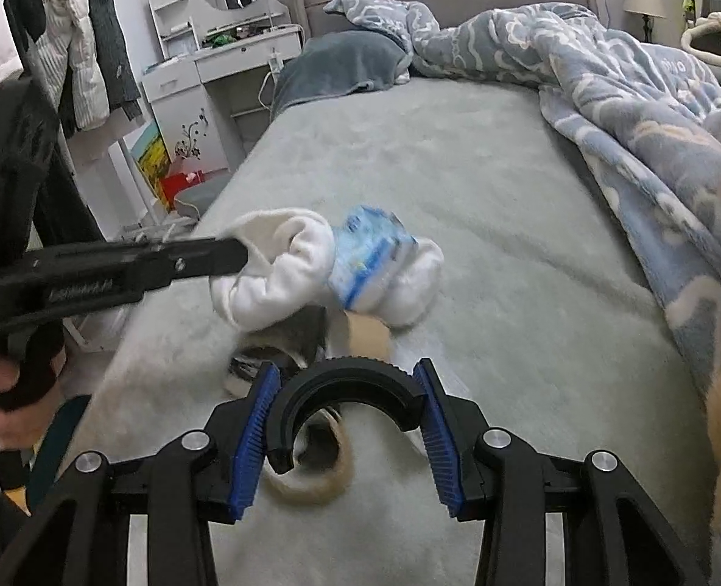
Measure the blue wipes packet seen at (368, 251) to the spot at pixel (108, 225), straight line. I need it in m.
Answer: 1.473 metres.
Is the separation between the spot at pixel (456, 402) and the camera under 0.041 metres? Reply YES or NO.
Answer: NO.
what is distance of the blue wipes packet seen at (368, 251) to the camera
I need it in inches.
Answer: 8.6 inches.
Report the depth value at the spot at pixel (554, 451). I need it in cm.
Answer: 15.9 centimetres.
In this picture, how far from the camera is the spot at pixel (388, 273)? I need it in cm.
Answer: 20.9 centimetres.
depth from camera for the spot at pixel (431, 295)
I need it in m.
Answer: 0.247 metres.
